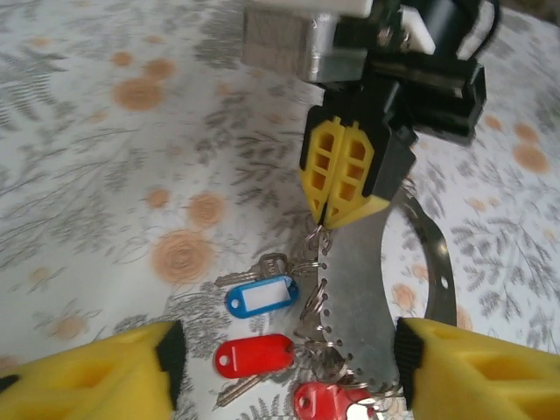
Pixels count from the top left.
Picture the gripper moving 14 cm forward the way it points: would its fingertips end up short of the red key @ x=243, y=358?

No.

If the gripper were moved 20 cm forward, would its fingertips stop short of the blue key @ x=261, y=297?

No.

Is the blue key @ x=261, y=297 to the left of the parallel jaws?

Yes.

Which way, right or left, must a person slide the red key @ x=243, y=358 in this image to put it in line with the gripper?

Right.

